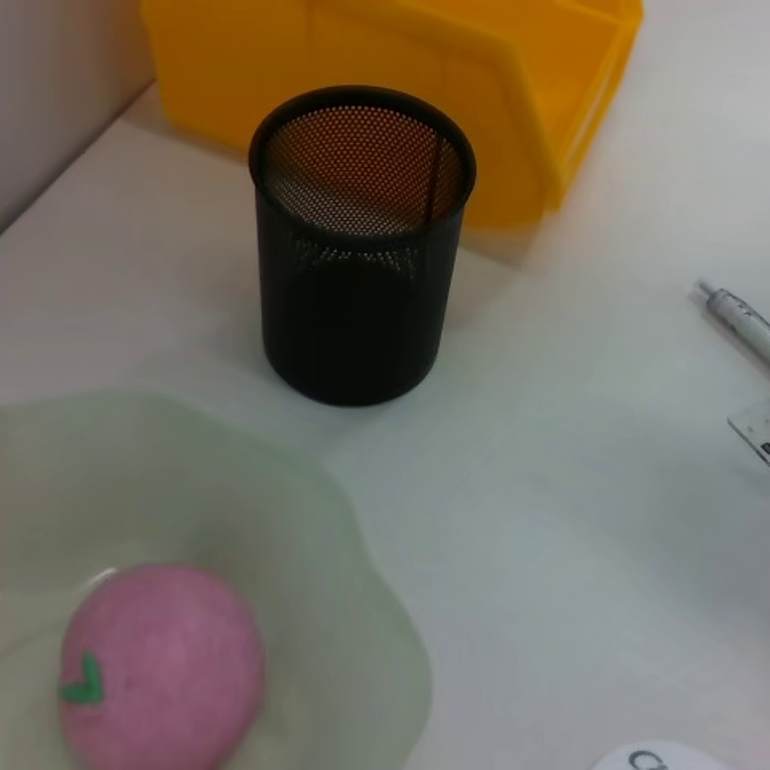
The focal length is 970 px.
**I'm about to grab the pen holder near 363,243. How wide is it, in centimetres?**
I'd estimate 7.6 centimetres.

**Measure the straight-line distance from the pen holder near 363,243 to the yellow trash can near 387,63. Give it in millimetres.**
I'd say 118 millimetres.

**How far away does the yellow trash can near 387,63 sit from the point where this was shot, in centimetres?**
Somewhere near 41.3 centimetres.

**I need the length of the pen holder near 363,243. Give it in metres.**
I make the pen holder near 363,243 about 0.128 metres.

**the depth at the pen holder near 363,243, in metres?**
Maybe 0.334 metres.

